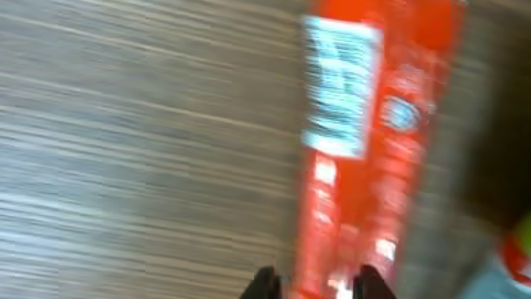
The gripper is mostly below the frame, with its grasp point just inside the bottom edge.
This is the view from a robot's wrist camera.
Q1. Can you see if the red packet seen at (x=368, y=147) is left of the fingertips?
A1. Nope.

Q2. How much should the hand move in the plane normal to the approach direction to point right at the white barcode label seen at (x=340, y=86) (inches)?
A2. Right 0.2 inches and up 1.4 inches.

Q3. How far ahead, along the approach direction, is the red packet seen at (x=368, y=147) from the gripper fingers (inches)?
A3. 1.0 inches.

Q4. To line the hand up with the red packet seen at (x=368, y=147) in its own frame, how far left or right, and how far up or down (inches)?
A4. Right 0.5 inches and up 0.8 inches.

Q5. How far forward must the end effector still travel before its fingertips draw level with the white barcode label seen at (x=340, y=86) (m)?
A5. 0.028 metres.

